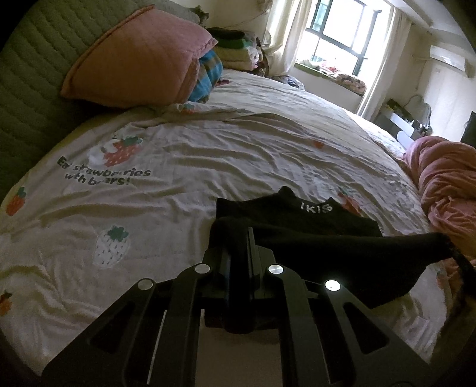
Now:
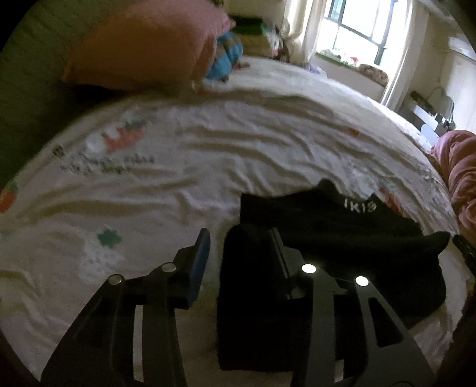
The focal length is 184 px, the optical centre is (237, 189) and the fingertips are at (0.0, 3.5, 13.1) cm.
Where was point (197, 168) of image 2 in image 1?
[183, 179]
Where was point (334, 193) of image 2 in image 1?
[292, 198]
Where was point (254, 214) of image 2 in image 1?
[227, 214]
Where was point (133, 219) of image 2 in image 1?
[136, 219]
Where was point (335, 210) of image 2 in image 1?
[294, 212]
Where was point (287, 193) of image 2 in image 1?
[253, 198]
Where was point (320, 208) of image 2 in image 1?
[279, 209]
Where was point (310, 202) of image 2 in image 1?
[271, 206]
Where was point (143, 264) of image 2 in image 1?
[147, 251]
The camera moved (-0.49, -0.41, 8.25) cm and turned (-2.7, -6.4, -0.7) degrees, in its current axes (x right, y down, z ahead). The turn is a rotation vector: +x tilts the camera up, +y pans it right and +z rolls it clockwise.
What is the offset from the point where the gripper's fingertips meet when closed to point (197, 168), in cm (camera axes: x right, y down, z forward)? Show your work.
In image 1: (183, 179)
Lens distortion: small
Corrected for the turn = (183, 179) rotated by (2.7, 6.4, 0.7) degrees = (205, 170)
Shift in x = 205 - 197 = 8 px, too small to triangulate
Estimated depth ≈ 27.2 cm
Right of the camera ≈ -6.1 cm
Down from the camera ≈ -3.3 cm
Offset = (right, down, depth) - fingertips = (-6.1, -3.3, 27.2) - (0.0, 3.5, 13.1) = (-6.1, -6.8, 14.1) cm
Is that point where the fingertips would close? no
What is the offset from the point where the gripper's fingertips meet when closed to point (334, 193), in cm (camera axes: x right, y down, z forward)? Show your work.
In image 1: (292, 198)
Lens distortion: too large to triangulate
Estimated depth ≈ 26.3 cm
Right of the camera ≈ 15.4 cm
Down from the camera ≈ 0.5 cm
Offset = (right, down, depth) - fingertips = (15.4, 0.5, 26.3) - (0.0, 3.5, 13.1) = (15.4, -3.0, 13.2) cm
Is that point where the fingertips would close? no
